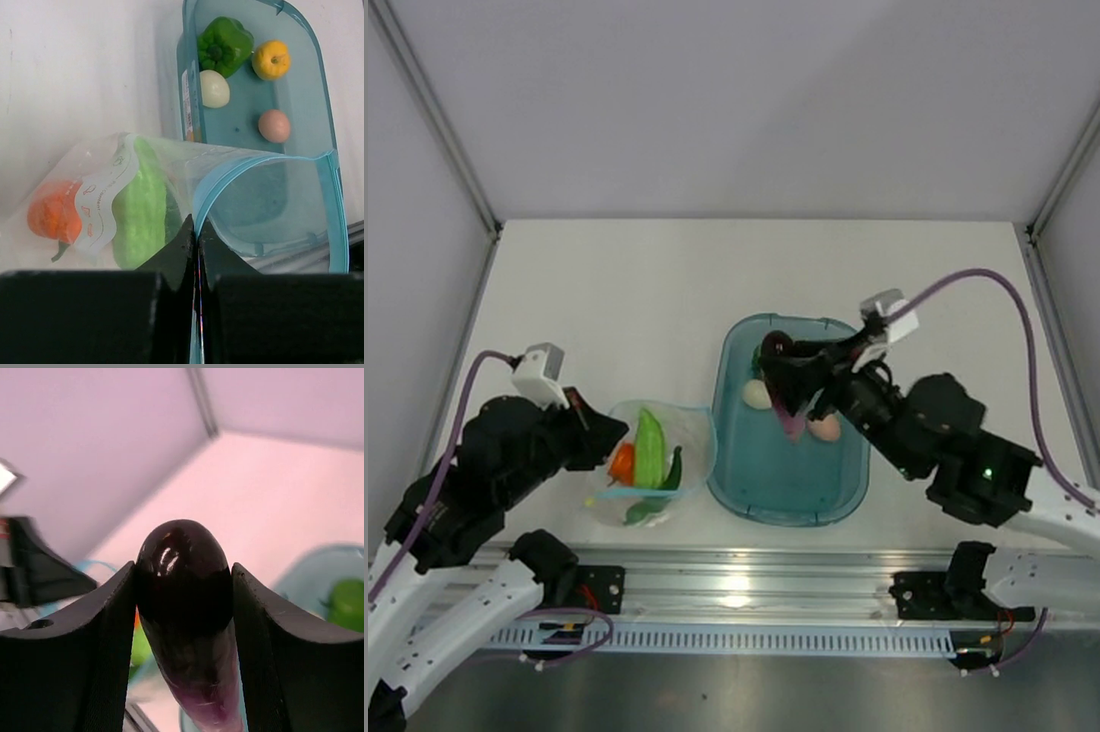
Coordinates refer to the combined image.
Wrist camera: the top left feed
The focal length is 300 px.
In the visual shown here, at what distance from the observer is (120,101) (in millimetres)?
379

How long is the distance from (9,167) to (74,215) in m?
0.10

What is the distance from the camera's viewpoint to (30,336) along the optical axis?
3.2 cm

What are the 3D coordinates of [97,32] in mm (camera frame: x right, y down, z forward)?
(-105, -187, 376)

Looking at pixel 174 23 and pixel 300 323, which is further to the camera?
pixel 174 23

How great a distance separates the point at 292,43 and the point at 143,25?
246 millimetres

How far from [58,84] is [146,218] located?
209 mm

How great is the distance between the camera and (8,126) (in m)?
0.32

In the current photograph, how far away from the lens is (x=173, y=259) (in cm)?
9.1

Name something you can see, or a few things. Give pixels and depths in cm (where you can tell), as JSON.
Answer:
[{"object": "zip-top bag", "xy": [98, 205], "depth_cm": 24.7}, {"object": "zipper", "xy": [337, 221]}]

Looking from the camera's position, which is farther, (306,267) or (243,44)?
(306,267)

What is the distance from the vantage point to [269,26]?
46.3cm

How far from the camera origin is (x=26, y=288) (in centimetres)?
3.5

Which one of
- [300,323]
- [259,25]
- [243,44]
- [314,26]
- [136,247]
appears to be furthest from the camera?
[314,26]

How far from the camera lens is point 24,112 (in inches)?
12.85

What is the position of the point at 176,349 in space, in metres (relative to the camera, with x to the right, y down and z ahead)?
(-0.001, 0.037, 0.064)

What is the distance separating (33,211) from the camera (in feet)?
0.97

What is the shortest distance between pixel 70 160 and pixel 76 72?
0.11m
